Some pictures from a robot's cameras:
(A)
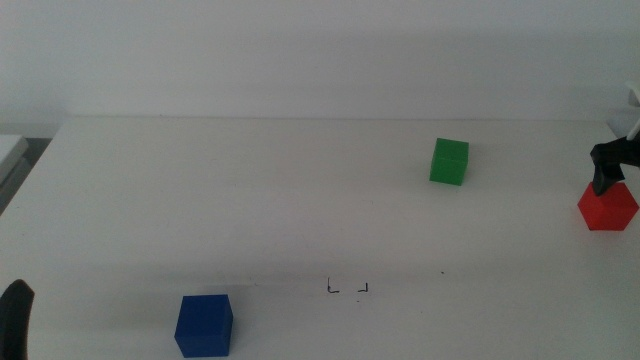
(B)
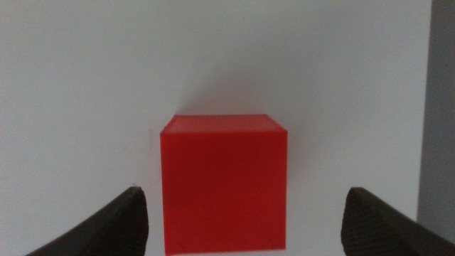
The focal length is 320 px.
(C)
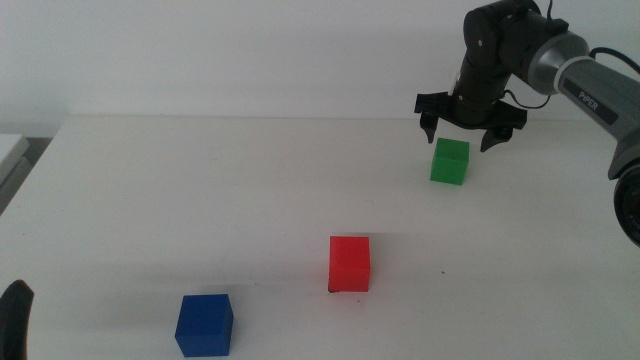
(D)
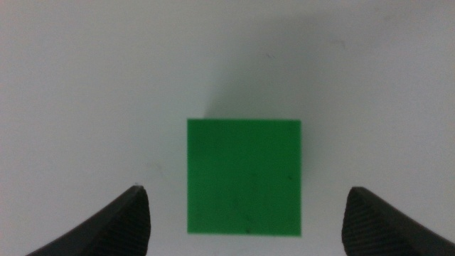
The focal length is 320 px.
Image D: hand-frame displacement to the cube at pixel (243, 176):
0cm to the right, 1cm up, 2cm forward
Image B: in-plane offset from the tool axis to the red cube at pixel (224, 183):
1cm to the left, 1cm up
